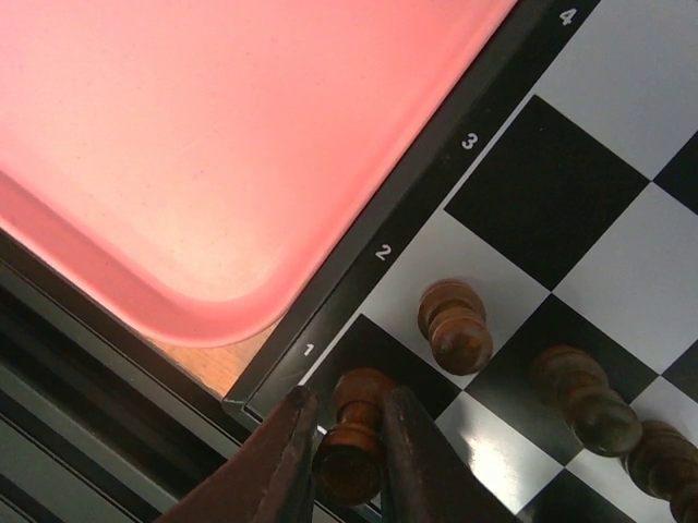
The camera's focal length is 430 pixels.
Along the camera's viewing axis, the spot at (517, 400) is 0.103 meters out.
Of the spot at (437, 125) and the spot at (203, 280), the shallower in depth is the spot at (437, 125).
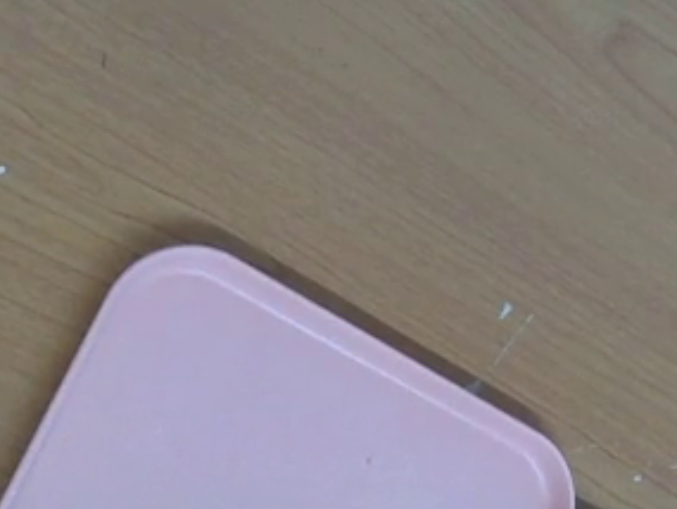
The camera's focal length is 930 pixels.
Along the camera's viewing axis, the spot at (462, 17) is 0.407 meters out.
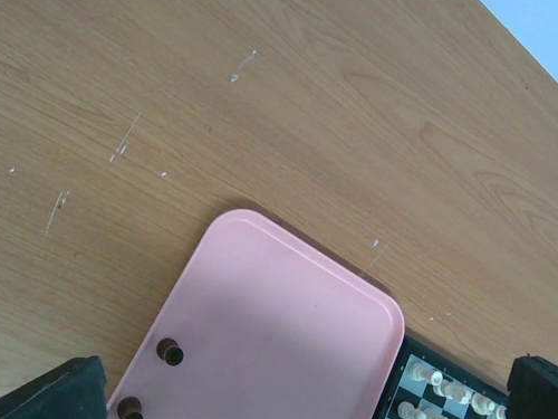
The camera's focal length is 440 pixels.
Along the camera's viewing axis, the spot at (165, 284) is 0.350 meters out.
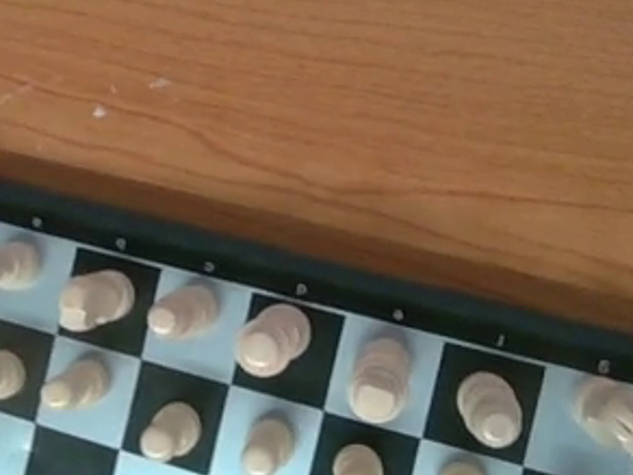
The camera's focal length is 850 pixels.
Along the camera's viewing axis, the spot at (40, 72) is 0.304 meters out.
